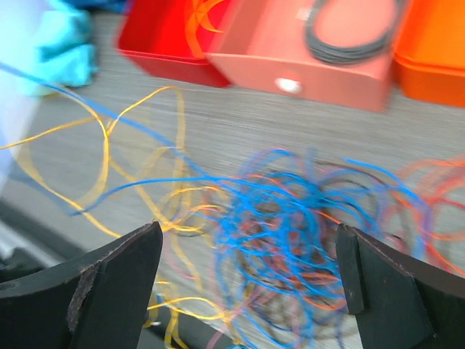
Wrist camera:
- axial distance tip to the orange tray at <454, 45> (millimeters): 214
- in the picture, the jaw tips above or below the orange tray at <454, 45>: below
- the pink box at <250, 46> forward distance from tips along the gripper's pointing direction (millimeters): 311
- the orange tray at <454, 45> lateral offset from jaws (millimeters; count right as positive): 188
